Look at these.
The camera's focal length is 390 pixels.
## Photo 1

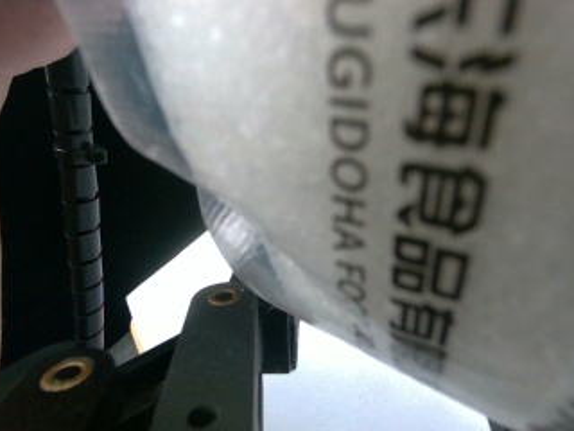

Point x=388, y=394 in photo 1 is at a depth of 0.213 m.
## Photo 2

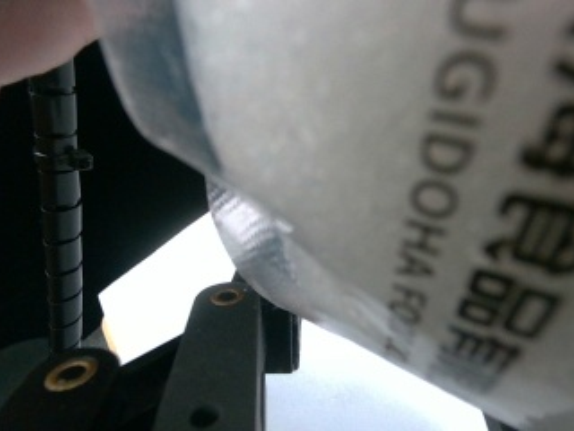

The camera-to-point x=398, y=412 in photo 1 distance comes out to 0.204 m.
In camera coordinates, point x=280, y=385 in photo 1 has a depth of 0.251 m.
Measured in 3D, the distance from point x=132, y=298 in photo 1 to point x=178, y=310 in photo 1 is 0.072 m.
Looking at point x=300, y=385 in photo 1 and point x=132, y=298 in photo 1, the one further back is point x=132, y=298 in photo 1.
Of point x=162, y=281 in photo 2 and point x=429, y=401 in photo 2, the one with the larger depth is point x=162, y=281 in photo 2.
